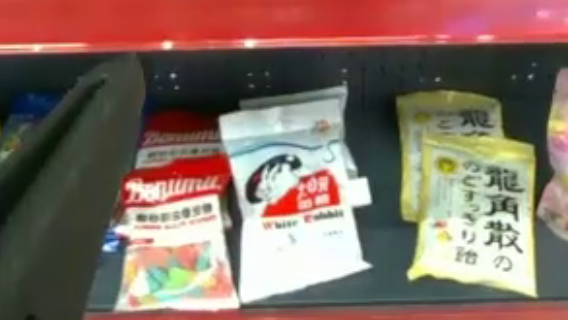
The depth at point (382, 299) is 670 mm.
distance from point (318, 53) to point (173, 222) is roughly 263 mm
From the viewpoint of this photo, point (214, 148) is 776 mm away.
The camera is separated from point (229, 303) by 677 mm.
